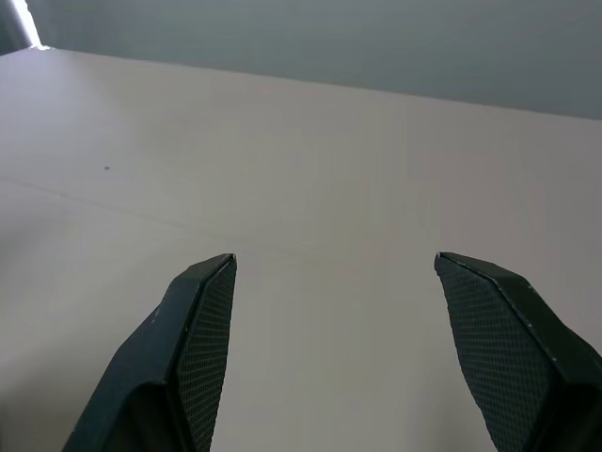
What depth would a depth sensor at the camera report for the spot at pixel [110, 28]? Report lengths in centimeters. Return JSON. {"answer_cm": 90.1}
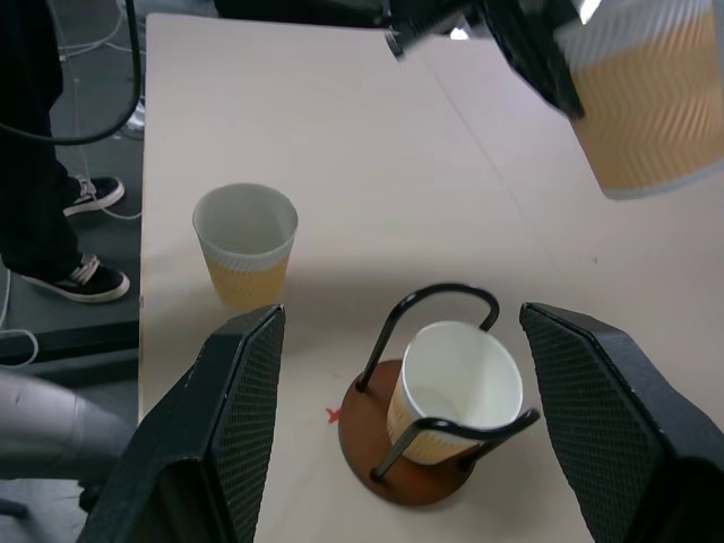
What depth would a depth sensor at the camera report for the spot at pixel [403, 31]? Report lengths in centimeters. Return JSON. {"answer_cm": 22.2}
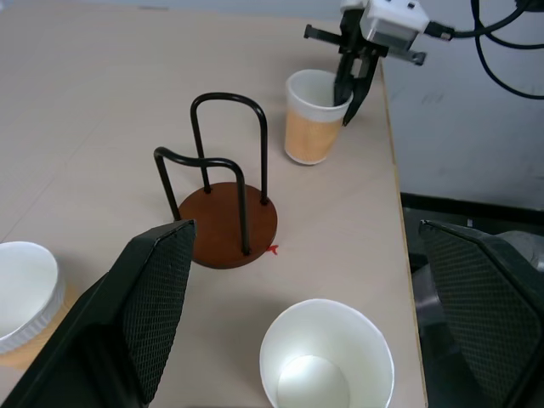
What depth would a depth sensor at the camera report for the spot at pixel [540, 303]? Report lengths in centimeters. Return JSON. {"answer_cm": 6.0}
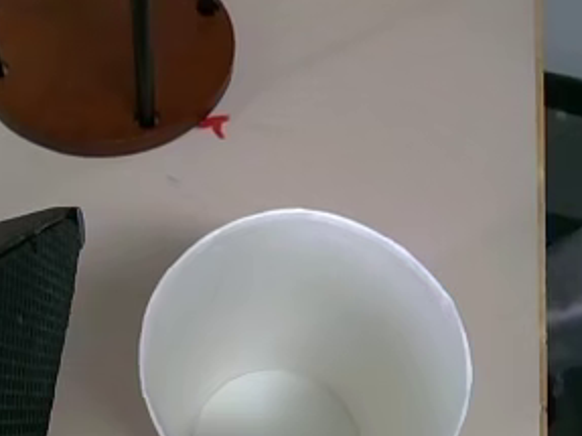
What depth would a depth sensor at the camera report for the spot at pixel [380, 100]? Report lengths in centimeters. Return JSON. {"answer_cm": 32.9}
